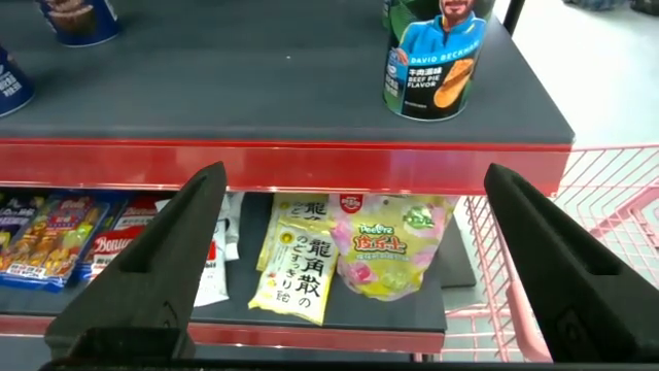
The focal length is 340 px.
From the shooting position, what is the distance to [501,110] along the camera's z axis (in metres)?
0.259

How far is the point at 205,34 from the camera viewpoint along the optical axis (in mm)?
385

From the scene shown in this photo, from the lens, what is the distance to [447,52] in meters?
0.214

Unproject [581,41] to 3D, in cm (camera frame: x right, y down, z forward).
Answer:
(184.4, -105.0, 245.1)

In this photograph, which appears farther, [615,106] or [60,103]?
[615,106]

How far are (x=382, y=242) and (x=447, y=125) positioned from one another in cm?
29.6

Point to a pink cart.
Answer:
(515,309)

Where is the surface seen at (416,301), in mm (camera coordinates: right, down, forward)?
(155, 202, 592)

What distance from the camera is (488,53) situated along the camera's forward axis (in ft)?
1.059

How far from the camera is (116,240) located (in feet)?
2.134

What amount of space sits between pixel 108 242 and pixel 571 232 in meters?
0.747

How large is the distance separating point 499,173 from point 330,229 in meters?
0.421

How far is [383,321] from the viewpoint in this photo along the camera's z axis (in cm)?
57.5

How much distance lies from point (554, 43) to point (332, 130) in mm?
2907

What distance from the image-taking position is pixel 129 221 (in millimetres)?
709

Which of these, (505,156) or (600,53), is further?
(600,53)

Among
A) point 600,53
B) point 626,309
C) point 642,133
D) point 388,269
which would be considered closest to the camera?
point 626,309

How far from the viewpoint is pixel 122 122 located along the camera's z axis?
0.267 metres
